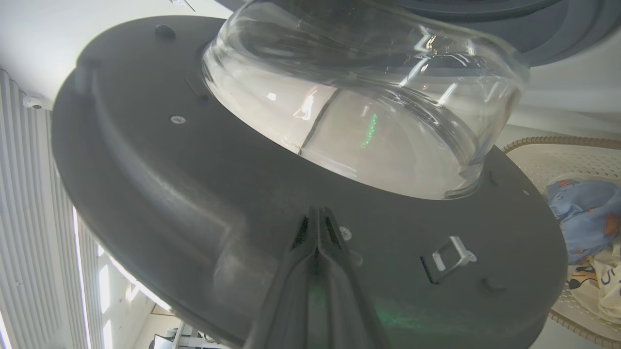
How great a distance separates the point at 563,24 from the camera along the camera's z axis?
0.207 meters

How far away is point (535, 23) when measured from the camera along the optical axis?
23.1cm

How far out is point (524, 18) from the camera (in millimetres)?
241
